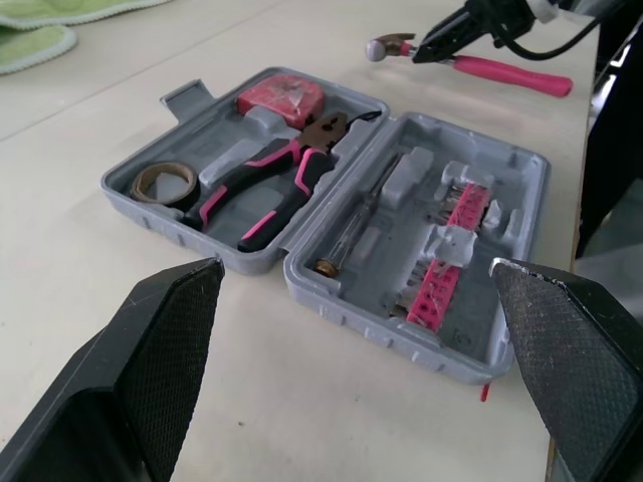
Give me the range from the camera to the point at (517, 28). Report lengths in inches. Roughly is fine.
Somewhere near 13 inches.
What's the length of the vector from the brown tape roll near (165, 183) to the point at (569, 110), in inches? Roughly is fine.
approx 15 inches
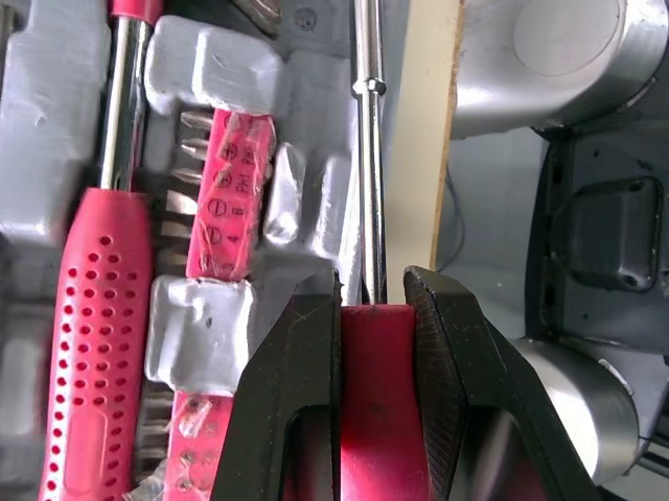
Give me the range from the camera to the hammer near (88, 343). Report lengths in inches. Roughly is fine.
Somewhere near 4 inches.
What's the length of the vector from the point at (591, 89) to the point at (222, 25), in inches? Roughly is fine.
approx 8 inches
